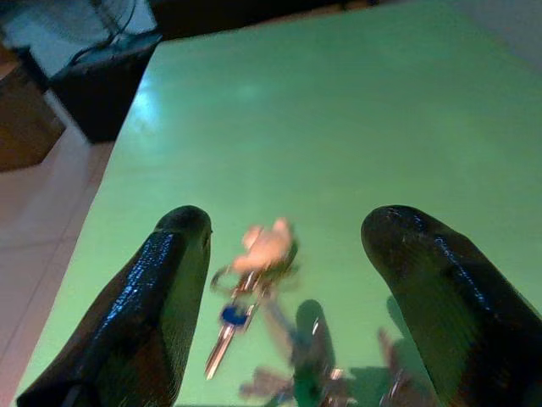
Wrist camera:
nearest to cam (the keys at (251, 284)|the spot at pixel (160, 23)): keys at (251, 284)
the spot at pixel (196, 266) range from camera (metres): 0.09
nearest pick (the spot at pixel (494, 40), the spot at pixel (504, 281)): spot at pixel (504, 281)
